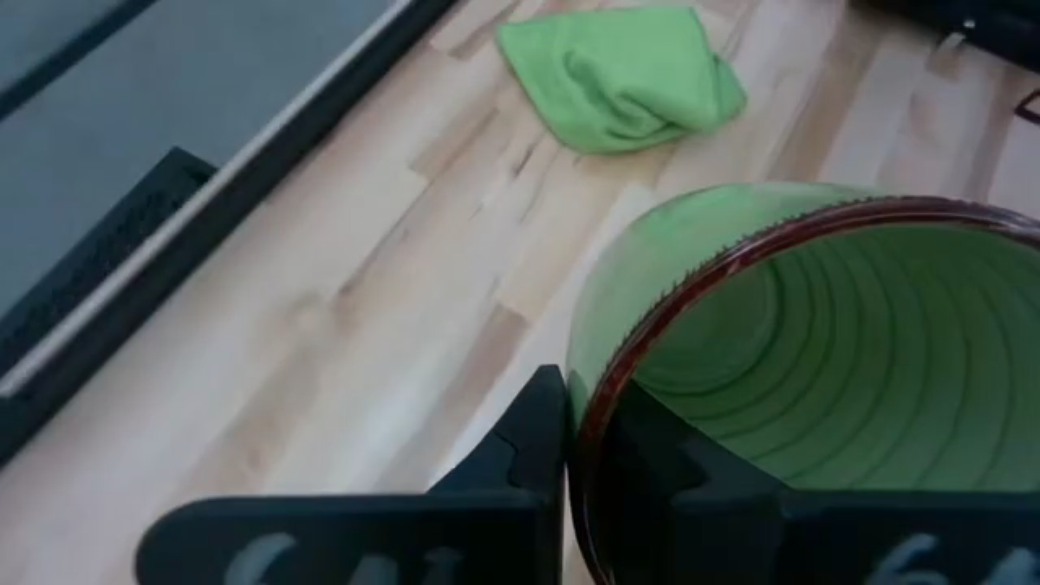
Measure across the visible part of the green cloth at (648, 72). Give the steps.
Actual size ≈ 16.2 cm
Edges: (528, 95), (718, 59)
Apparent size = sqrt((718 - 528)^2 + (95 - 59)^2) = 193 px
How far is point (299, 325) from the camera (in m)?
0.368
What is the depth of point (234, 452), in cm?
33.5
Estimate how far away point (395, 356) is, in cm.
36.4
